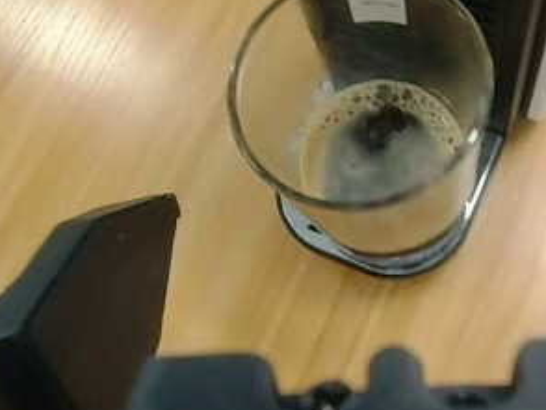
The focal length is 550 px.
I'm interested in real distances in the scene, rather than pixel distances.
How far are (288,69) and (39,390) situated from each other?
118 mm

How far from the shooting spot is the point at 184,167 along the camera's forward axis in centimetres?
28.3

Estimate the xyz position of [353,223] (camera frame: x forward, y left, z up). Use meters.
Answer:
(0.149, -0.022, -0.005)

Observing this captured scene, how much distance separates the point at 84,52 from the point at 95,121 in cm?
4.3

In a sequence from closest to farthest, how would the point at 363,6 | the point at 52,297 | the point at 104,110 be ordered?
the point at 52,297, the point at 363,6, the point at 104,110

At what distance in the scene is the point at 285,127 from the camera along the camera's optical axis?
177mm

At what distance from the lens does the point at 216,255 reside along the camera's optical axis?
0.26 metres

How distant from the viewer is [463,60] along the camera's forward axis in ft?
0.49

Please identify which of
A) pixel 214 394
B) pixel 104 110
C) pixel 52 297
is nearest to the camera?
pixel 214 394

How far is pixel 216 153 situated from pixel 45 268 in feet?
0.64

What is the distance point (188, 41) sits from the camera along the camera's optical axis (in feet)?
1.01

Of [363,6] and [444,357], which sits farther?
[444,357]

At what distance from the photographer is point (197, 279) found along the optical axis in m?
0.26

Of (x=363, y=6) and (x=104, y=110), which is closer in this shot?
(x=363, y=6)

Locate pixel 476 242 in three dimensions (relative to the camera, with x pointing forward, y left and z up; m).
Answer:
(0.229, -0.088, -0.016)

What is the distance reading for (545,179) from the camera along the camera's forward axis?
229mm

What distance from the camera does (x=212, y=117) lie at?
0.945 ft

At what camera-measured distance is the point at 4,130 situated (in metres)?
0.32

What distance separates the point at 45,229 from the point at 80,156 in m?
0.04

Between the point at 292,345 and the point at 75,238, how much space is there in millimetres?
157

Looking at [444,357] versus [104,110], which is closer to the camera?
[444,357]

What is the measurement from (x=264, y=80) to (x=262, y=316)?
0.12 m

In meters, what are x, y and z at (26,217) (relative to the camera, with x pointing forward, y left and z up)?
(0.298, 0.118, -0.007)
